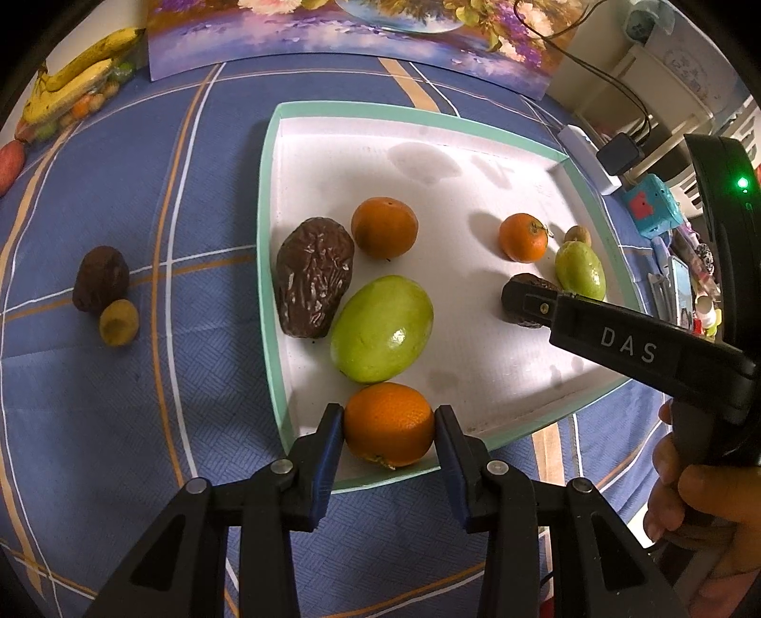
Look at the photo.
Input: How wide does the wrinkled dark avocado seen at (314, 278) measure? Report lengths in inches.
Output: ~1.4 in.
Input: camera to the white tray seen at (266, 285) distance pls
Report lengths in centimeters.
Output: ~11.6 cm.
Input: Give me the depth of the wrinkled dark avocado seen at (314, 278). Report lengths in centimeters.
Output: ~12.1 cm.
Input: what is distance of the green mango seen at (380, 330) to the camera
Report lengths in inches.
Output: ~4.5 in.
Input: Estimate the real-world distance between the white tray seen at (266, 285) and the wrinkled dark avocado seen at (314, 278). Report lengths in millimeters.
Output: ~21 mm.
